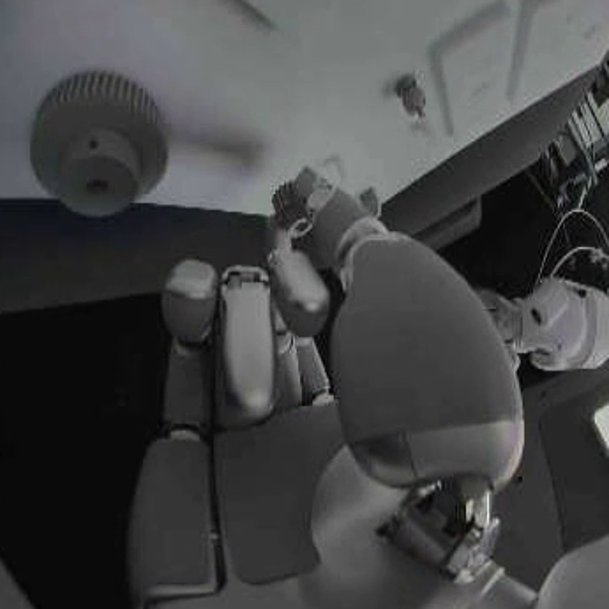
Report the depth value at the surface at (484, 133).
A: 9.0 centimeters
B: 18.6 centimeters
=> B: 18.6 centimeters
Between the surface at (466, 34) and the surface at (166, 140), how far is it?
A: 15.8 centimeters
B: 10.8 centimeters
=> A: 15.8 centimeters
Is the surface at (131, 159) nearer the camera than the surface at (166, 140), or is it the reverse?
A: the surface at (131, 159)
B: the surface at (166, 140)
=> A: the surface at (131, 159)
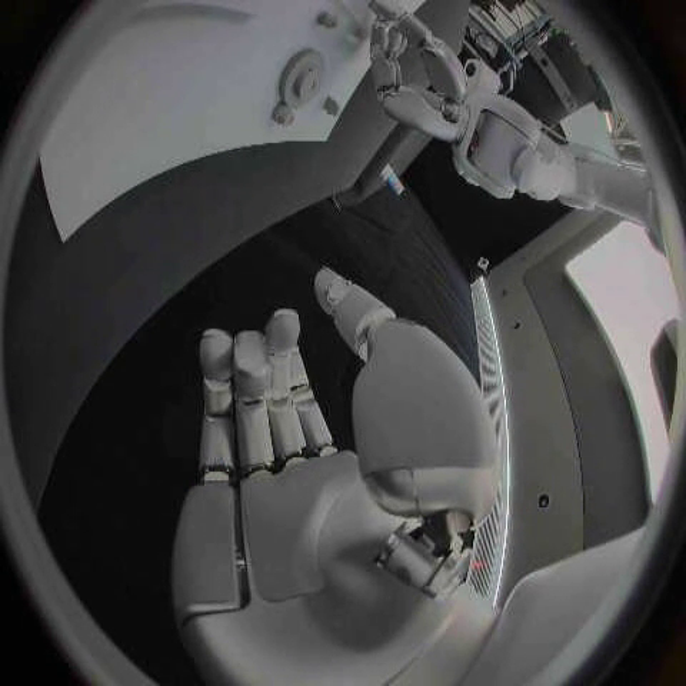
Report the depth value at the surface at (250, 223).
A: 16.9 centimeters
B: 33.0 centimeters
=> B: 33.0 centimeters
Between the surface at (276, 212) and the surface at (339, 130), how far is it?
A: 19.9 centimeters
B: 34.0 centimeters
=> A: 19.9 centimeters
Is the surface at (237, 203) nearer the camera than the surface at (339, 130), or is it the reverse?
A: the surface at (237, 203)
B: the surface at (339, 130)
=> A: the surface at (237, 203)
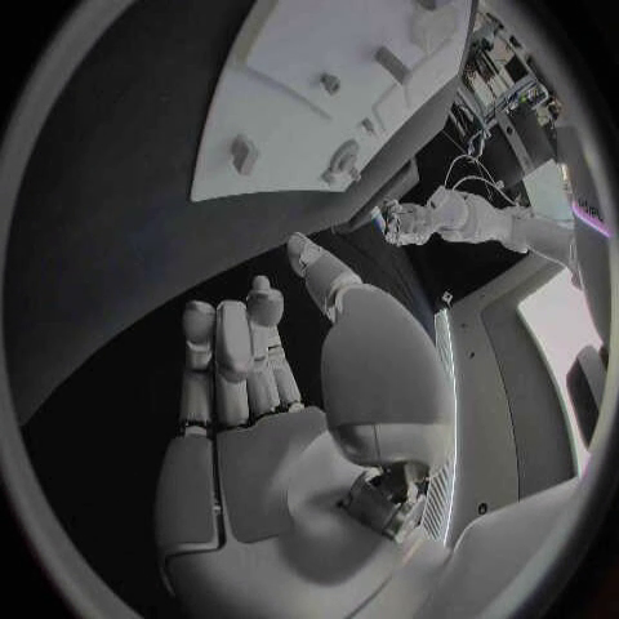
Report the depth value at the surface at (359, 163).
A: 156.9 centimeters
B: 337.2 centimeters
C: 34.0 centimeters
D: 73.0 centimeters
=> C: 34.0 centimeters
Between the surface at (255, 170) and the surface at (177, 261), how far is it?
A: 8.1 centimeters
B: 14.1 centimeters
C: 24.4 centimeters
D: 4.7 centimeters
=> B: 14.1 centimeters
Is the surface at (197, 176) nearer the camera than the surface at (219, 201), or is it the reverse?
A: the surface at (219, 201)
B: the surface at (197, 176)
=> B: the surface at (197, 176)
